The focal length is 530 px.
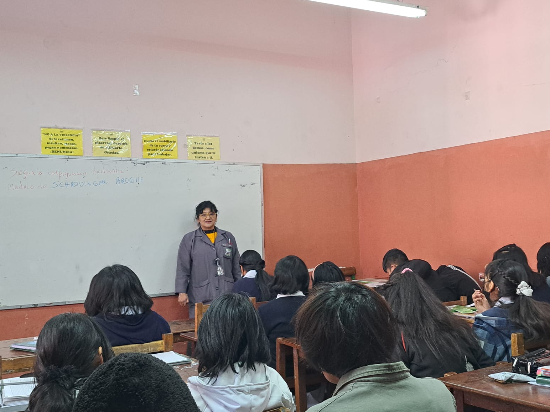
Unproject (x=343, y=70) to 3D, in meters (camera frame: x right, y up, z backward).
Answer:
(0.80, 1.58, -6.17)

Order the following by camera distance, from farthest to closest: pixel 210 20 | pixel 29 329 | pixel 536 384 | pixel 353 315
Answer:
pixel 210 20, pixel 29 329, pixel 536 384, pixel 353 315

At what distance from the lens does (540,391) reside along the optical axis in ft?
6.29

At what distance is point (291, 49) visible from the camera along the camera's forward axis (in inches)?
229

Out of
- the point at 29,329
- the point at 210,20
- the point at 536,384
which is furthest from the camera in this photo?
the point at 210,20

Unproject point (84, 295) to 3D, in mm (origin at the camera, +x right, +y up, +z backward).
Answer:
(-1662, -784, -4615)

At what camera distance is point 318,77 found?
5.96m

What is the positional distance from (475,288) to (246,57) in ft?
10.5

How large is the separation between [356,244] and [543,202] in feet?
7.57

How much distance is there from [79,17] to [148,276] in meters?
2.41

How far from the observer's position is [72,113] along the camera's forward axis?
463 centimetres

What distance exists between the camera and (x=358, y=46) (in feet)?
20.2

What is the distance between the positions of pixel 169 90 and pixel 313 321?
14.0 feet

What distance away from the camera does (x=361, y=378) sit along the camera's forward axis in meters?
1.14

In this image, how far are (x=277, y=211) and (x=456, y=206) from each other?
1805 millimetres

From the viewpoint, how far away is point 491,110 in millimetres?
4684

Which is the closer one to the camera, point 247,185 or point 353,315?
point 353,315

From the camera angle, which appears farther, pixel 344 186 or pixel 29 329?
pixel 344 186

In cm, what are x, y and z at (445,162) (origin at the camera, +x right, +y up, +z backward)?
(166, 43, -513)

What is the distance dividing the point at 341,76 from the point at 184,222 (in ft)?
8.42

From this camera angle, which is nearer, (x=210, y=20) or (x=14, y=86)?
(x=14, y=86)

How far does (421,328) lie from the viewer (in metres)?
2.23

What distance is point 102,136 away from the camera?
473cm
